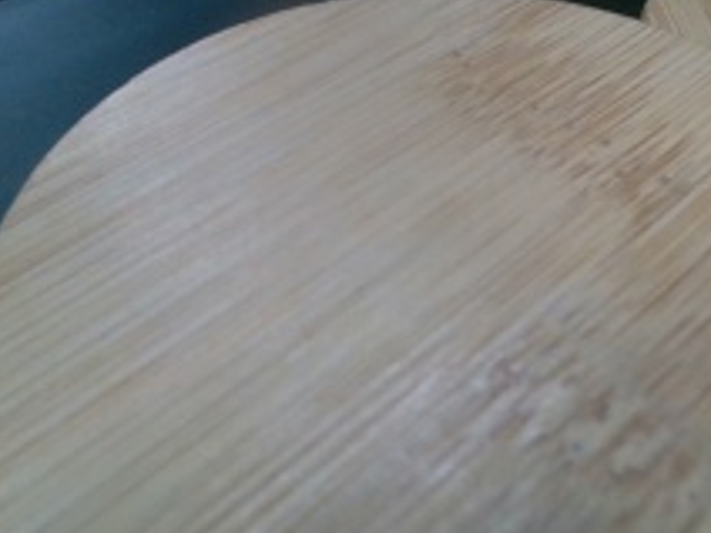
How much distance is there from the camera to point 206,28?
24.7 cm

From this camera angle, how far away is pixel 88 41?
0.236m

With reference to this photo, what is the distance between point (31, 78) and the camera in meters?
0.221

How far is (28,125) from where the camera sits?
0.684ft

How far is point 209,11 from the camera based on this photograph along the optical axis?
0.254 meters
